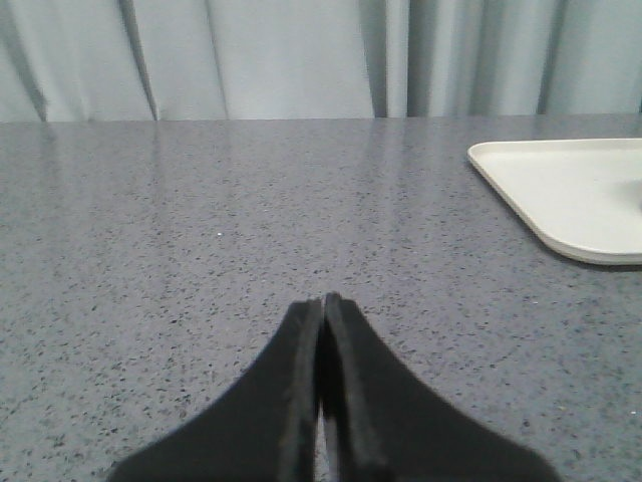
whats closer to the camera the surface at x=132, y=259 or the surface at x=45, y=180 -> surface at x=132, y=259
Please report the distance between the lens and the surface at x=4, y=269. In inches, please. -> 12.2
distance the surface at x=45, y=180 and the surface at x=135, y=350
In inches, please. -> 11.1
which is nearer, the surface at x=84, y=32 or the surface at x=135, y=350 -> surface at x=135, y=350
What distance separates the surface at x=88, y=351 from the camera? In inches, please. -> 9.5
Estimate the camera's range to the surface at x=497, y=346. In inches, please. -> 9.5
Measure how far the surface at x=88, y=351 and the surface at x=84, y=32 are from each other. In inches, please. -> 18.3
